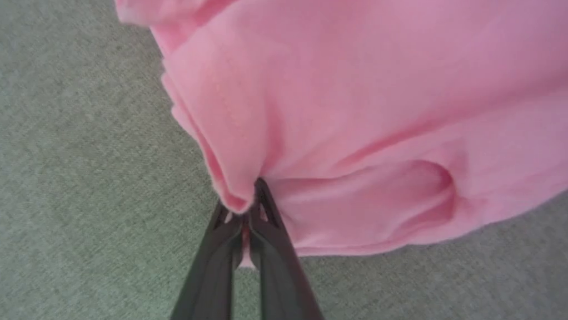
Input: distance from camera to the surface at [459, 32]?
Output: 0.103 m
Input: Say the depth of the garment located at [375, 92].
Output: 0.103 m
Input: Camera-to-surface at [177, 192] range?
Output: 0.108 m
